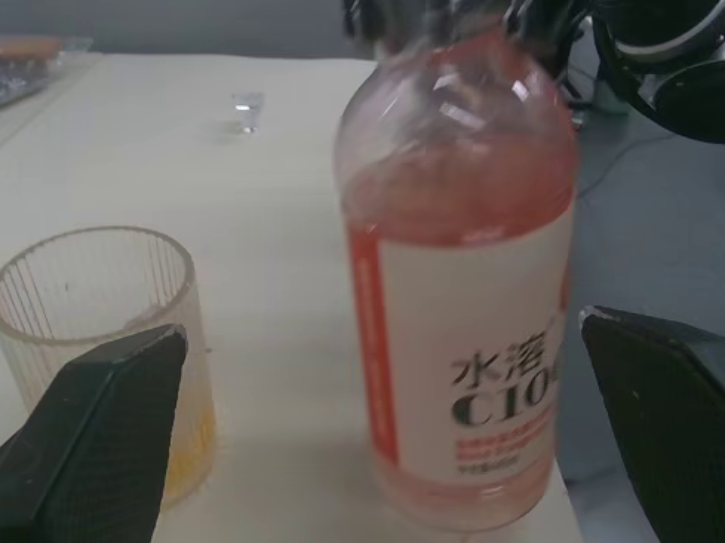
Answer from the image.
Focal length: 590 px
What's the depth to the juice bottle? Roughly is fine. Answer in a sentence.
It's 14 cm away.
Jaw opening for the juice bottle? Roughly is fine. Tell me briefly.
About 6 cm across.
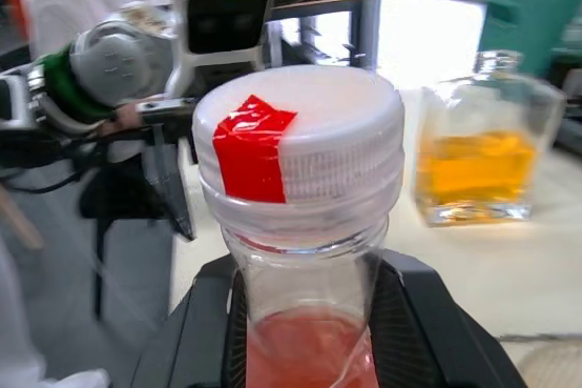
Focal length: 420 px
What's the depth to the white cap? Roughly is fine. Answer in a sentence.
It's 6 cm away.
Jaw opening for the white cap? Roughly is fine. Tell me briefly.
About 3 cm across.
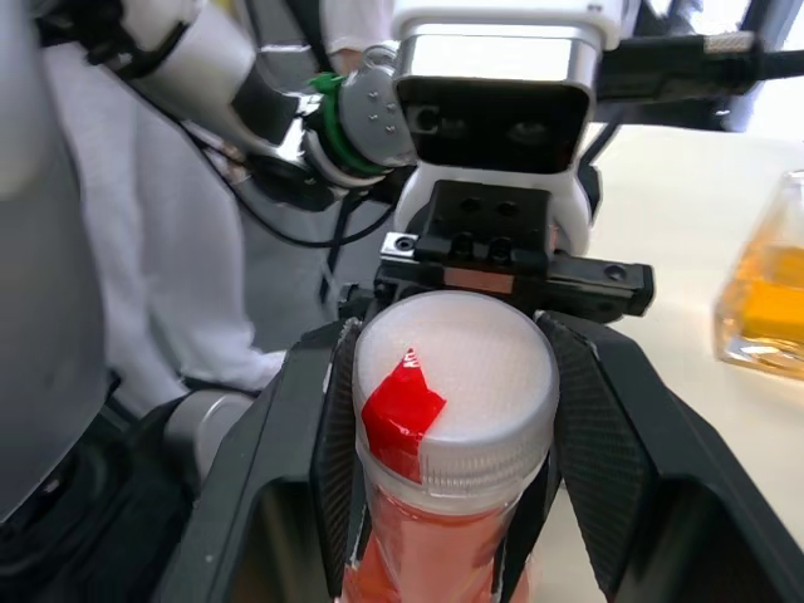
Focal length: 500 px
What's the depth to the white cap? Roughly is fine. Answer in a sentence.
It's 9 cm away.
